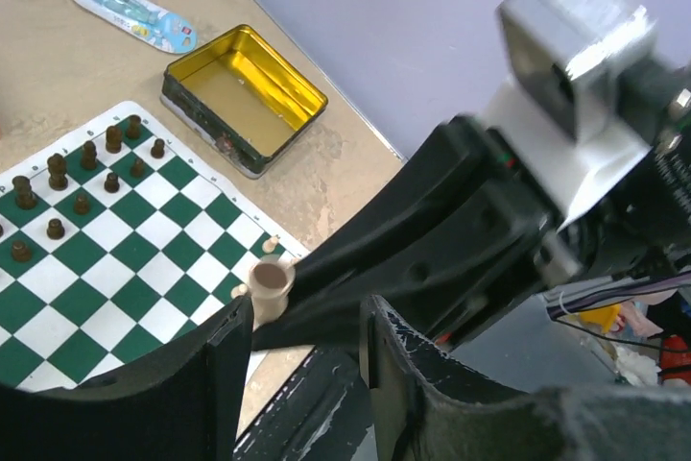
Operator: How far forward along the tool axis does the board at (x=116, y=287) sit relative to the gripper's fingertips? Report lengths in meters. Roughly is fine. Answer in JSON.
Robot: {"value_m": 0.17}
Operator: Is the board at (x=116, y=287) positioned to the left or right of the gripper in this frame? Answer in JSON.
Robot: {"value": "left"}
